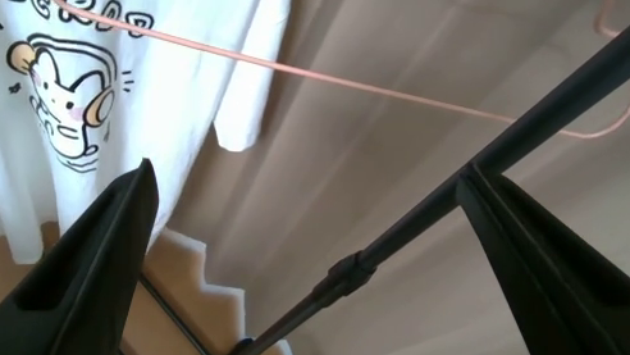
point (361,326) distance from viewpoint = 86 centimeters
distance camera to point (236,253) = 101 centimeters
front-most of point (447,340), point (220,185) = point (447,340)
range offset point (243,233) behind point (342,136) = 28 centimeters
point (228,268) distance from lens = 108 centimeters
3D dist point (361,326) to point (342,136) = 43 centimeters
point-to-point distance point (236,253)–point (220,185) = 22 centimeters
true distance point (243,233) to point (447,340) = 48 centimeters
